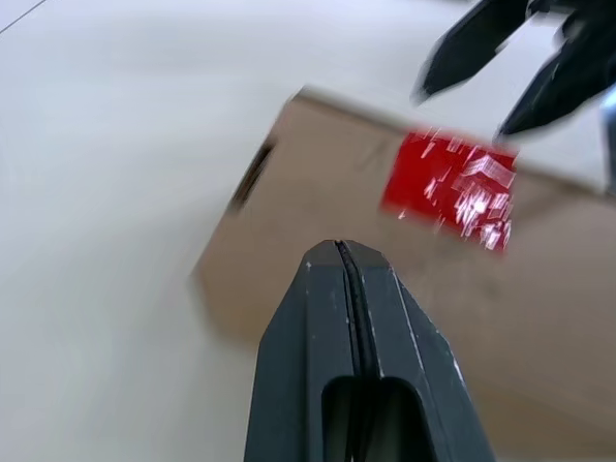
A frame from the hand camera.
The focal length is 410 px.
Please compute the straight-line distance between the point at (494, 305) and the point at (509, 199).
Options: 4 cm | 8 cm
4 cm

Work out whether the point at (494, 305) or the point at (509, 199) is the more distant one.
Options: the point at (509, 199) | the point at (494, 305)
the point at (509, 199)

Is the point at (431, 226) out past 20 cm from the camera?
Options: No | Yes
No

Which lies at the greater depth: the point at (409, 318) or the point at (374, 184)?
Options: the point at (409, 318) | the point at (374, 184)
the point at (374, 184)

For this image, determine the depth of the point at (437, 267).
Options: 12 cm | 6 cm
12 cm

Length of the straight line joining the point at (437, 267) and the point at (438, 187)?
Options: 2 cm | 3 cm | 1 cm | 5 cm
3 cm

